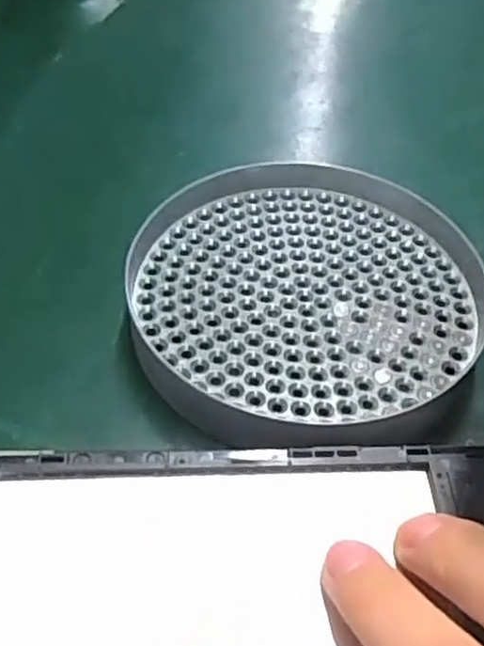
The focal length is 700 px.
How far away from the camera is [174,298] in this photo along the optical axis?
226mm

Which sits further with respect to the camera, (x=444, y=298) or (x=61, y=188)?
(x=61, y=188)

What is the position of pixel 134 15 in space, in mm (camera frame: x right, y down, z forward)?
(-57, -162, 377)

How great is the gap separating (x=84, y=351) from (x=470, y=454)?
12.5cm

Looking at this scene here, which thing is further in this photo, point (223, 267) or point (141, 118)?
point (141, 118)

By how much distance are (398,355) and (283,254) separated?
5.5 cm

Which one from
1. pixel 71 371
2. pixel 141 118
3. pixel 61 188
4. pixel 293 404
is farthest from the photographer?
pixel 141 118

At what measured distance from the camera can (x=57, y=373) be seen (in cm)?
22.2

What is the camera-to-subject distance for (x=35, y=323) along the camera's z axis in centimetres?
23.5

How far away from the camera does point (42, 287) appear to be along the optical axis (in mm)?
246

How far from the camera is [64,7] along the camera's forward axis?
362mm

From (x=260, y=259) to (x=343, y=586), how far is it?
0.411 ft

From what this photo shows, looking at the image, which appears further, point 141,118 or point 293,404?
point 141,118

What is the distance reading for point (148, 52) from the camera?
354 millimetres

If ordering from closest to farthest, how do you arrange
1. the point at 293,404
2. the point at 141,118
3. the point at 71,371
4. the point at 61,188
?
the point at 293,404
the point at 71,371
the point at 61,188
the point at 141,118

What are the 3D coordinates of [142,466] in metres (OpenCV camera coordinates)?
(-0.024, 0.035, 0.168)

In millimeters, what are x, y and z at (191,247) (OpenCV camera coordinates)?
(-18, -26, 242)

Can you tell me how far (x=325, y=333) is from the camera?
22.0cm

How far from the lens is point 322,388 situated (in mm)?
205

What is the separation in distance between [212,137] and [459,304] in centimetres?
13.7

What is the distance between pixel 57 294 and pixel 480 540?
0.543 ft

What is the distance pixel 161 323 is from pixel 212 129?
12.9 centimetres

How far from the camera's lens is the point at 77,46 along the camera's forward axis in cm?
34.3
